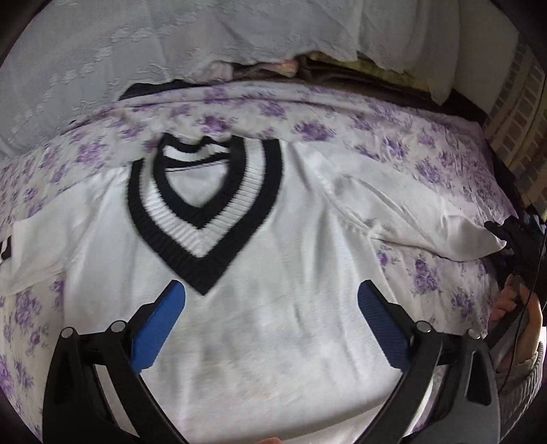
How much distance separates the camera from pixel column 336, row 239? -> 204 mm
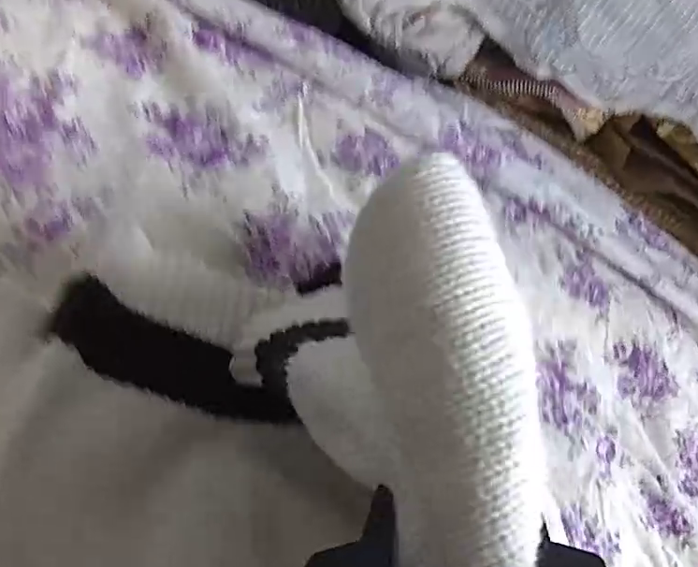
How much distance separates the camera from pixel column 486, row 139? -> 350 mm
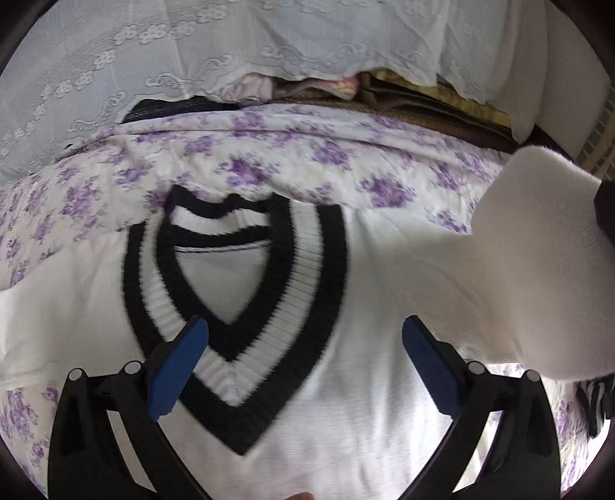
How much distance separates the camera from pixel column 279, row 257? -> 192 mm
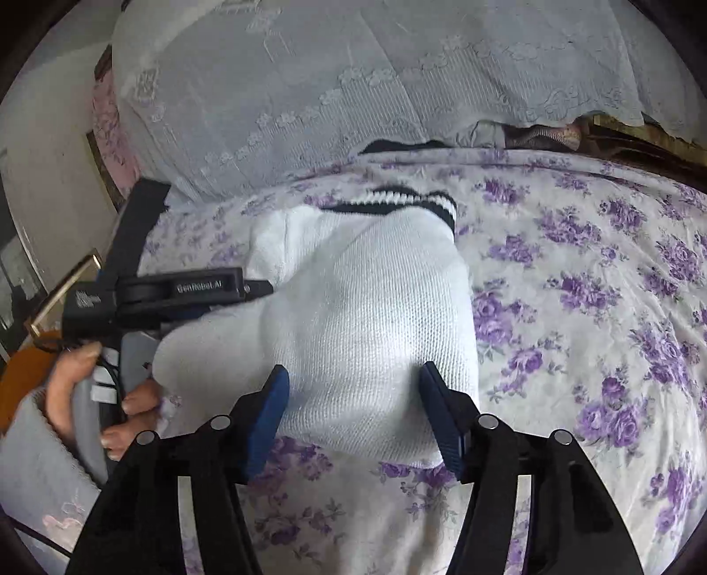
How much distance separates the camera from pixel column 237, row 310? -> 159 mm
